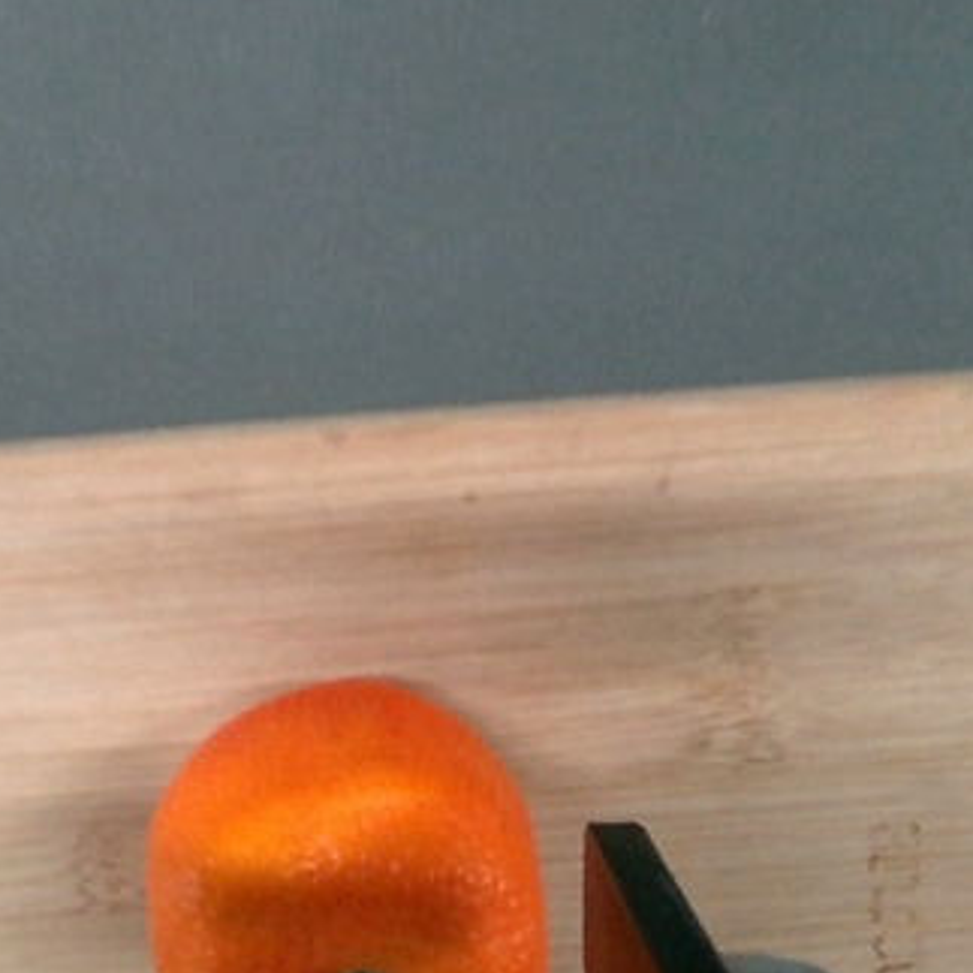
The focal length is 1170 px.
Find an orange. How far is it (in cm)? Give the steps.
Position in the image: (344, 872)
Edges: (149, 906), (543, 906)
Size in the image = 543 - 149 = 394 px
Actual size ~ 6.2 cm
Distance = focal length * actual size / size in the image = 1170 * 6.2 / 394 = 18.4 cm
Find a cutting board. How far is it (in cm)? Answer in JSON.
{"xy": [724, 616], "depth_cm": 21.6}
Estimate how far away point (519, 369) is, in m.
0.223
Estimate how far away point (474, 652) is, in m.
0.218
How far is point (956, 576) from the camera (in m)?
0.215
